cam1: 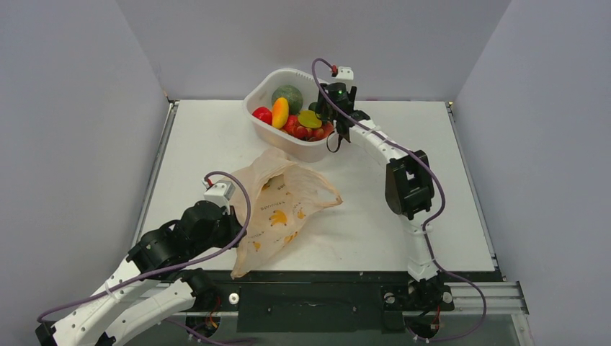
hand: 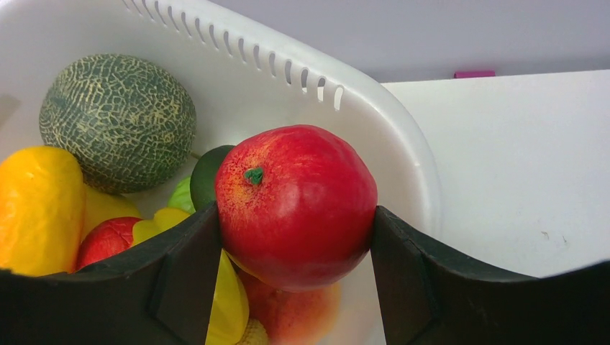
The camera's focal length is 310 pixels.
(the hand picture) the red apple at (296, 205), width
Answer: Approx. 0.067 meters.
